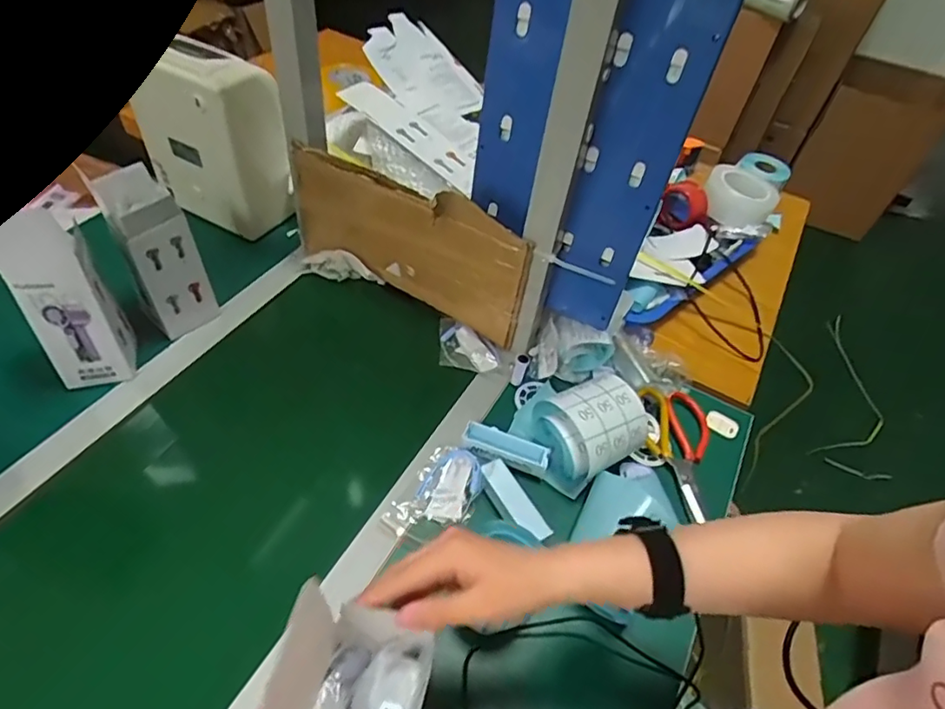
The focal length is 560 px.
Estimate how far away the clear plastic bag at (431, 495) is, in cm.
61.0
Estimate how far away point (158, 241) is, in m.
0.641
